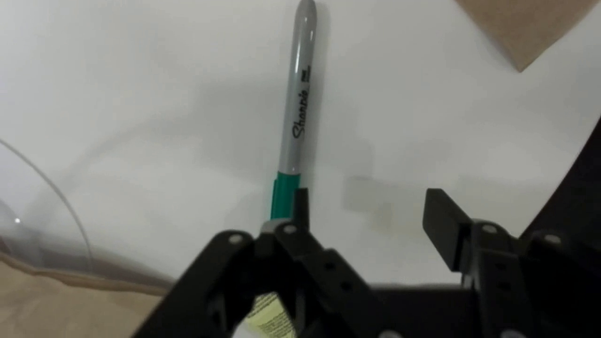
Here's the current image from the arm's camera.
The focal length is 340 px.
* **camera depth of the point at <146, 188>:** 191 millimeters.
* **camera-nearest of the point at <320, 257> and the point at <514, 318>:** The point at <514, 318>.
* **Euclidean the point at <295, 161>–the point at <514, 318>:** 128 millimeters.
